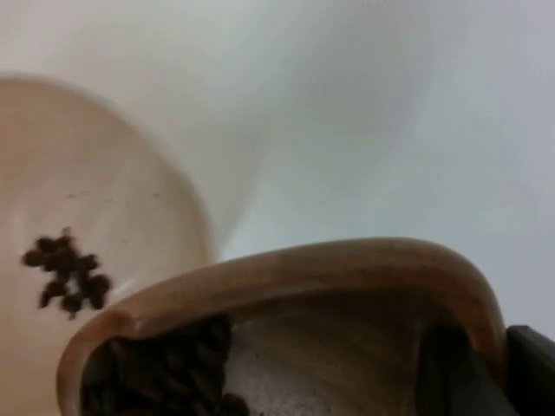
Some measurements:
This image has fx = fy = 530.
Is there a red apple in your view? No, there is no red apple in view.
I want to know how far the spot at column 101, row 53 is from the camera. 28.9 centimeters.
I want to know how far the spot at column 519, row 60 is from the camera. 28.6 centimeters.
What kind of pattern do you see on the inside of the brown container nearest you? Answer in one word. Woodgrain
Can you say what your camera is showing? A brown wooden container with dark bean-like pieces inside is close to the camera, above a pale surface where a light-coloured round dish holds a small cluster of similar dark pieces.
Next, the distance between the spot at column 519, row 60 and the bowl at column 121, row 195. 22.6 centimeters.
